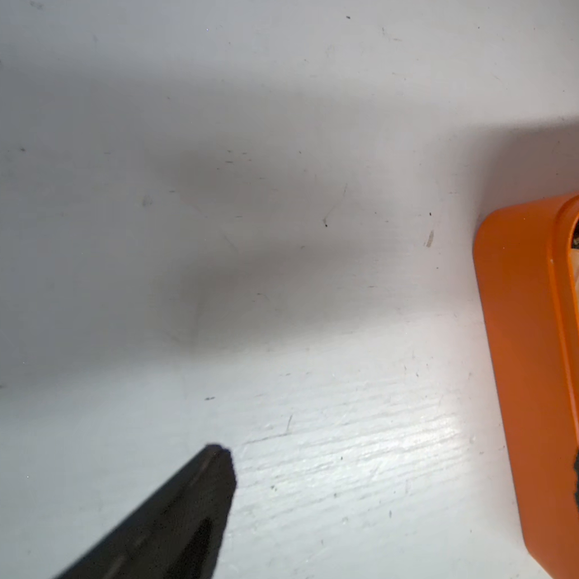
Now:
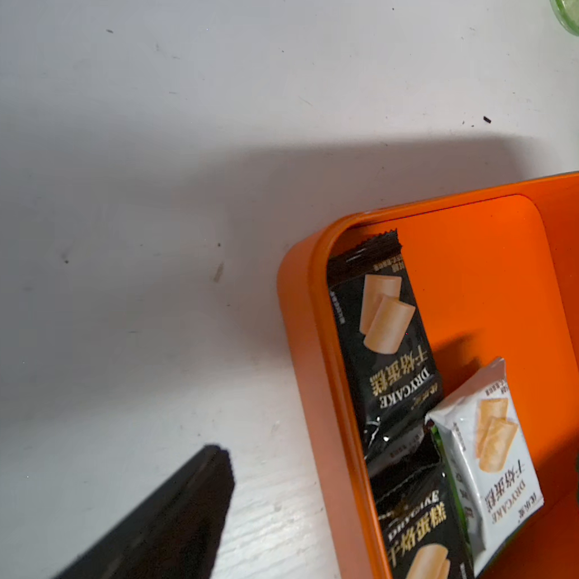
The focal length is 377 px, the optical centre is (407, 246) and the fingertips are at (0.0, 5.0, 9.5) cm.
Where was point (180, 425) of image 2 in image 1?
[404, 366]
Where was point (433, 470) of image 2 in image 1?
out of view
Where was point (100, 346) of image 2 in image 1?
[350, 296]
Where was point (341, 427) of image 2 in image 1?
[575, 382]
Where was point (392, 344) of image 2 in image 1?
out of view
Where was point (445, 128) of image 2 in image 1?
out of view
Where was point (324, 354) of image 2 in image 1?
[562, 319]
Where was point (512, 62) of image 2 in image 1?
out of view
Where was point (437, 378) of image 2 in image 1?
out of view
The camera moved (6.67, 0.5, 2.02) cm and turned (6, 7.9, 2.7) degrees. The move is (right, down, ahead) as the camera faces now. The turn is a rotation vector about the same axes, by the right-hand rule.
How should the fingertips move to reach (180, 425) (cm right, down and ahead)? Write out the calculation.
Same point in image 1: (404, 366)
Lens distortion: small
With the camera's turn undone = (404, 366) rotated by (-6, -7.9, -2.7) degrees = (357, 414)
Disparity in x = 357 - 180 = 177 px
Pixels from centre = 357 - 407 = -50 px
Depth = (focal length · move right - pixels from centre · move ahead) / disparity = (377 · 6.67 - (-50) · 2.02) / 177 = (2514.59 - (-101)) / 177 = 2615.59 / 177 = 14.8 cm
Right of the camera ≈ -9.0 cm
Down from the camera ≈ 6.6 cm
Offset = (right, down, depth) - fingertips = (-9.0, 6.6, 14.8) - (0.0, 5.0, 9.5) = (-9.0, 1.6, 5.3) cm
Between the fingers? no
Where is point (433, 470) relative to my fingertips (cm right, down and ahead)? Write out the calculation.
Same point in image 1: out of view, so can't triangulate
Estimated depth ≈ 15.8 cm
Right of the camera ≈ 1.1 cm
Down from the camera ≈ 8.8 cm
Offset = (right, down, depth) - fingertips = (1.1, 8.8, 15.8) - (0.0, 5.0, 9.5) = (1.1, 3.8, 6.3) cm
Between the fingers? no
